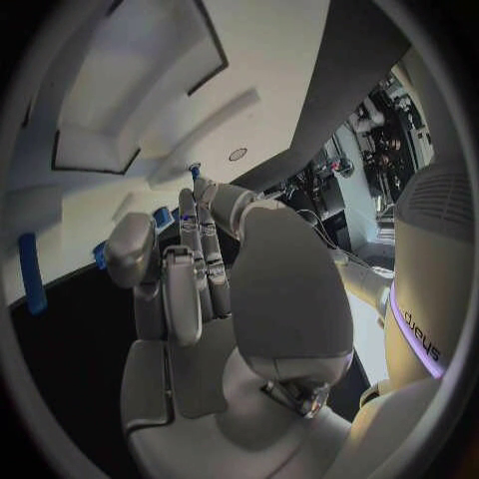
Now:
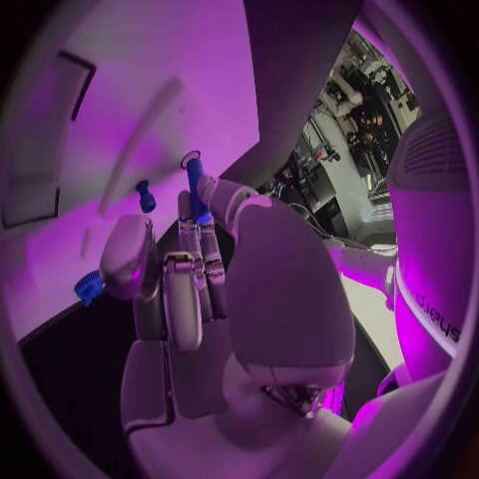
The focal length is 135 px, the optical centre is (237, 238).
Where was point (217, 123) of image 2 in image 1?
[265, 130]
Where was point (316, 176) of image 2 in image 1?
[328, 186]
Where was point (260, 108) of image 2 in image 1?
[299, 123]
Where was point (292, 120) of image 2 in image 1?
[319, 135]
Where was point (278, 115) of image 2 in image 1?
[310, 130]
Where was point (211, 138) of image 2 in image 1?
[257, 140]
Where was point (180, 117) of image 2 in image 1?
[246, 120]
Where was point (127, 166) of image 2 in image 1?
[192, 147]
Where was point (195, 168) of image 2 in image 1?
moved
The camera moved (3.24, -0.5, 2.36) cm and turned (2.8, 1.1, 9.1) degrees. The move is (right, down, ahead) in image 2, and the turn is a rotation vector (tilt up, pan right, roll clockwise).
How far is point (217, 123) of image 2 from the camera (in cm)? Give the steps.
Match in image 1: (265, 130)
Lens distortion: too large to triangulate
Estimated depth ≈ 10.7 cm
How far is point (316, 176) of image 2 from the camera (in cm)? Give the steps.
Match in image 1: (328, 186)
Lens distortion: too large to triangulate
Estimated depth ≈ 122.9 cm
